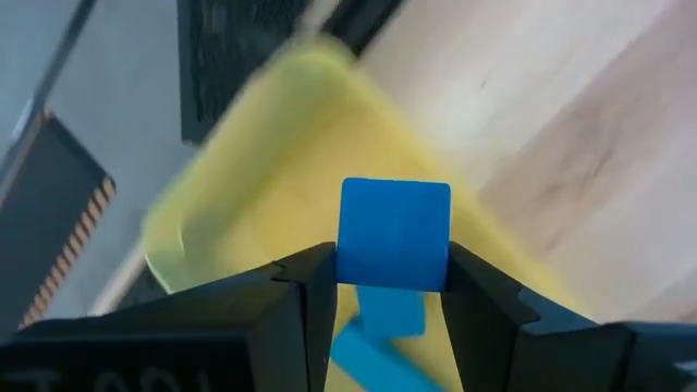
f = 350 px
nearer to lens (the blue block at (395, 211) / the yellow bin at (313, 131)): the blue block
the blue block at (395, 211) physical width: 3.0 centimetres
